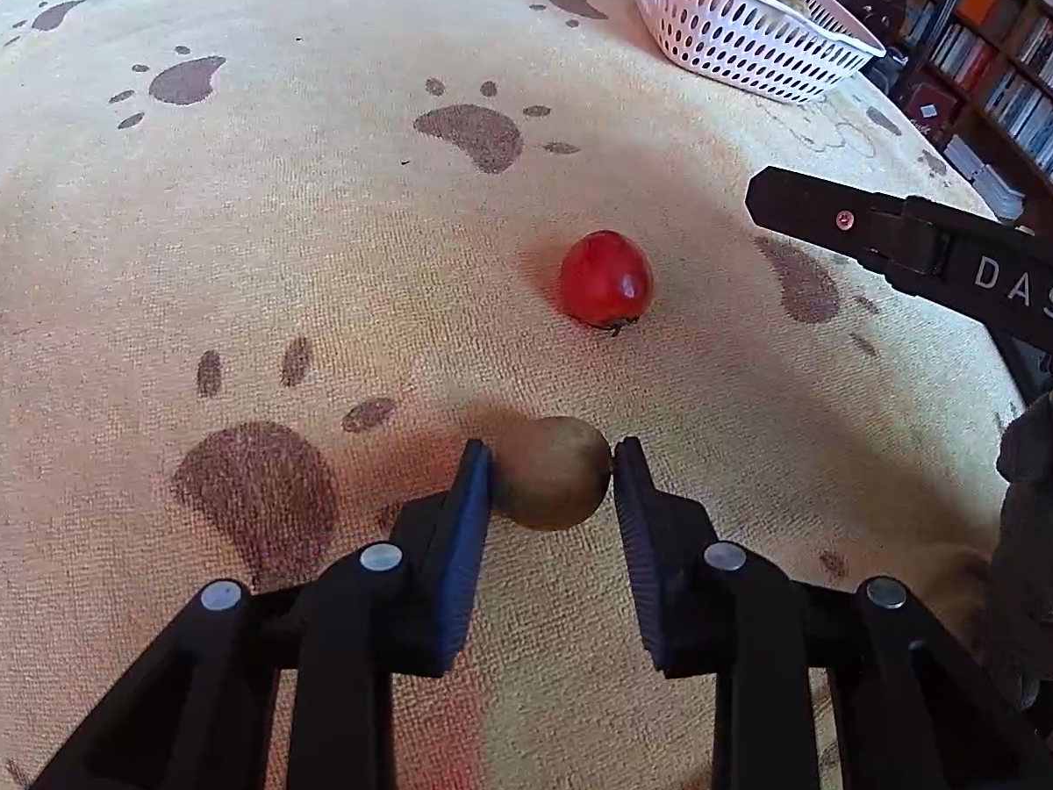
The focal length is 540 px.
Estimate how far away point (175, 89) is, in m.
0.183
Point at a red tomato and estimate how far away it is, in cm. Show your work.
Pixel: (603, 282)
Opposite edges: (564, 258), (649, 304)
Apparent size = sqrt((649 - 564)^2 + (304 - 258)^2) = 97 px
Real size ≈ 2.8 cm
Distance from the camera = focal length * real size / apparent size = 540 * 2.8 / 97 = 15.6 cm
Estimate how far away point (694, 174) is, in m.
0.234
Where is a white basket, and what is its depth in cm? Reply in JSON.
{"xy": [720, 28], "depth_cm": 25.8}
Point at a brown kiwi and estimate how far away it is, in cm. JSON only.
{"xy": [549, 464], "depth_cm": 11.4}
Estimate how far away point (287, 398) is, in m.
0.128
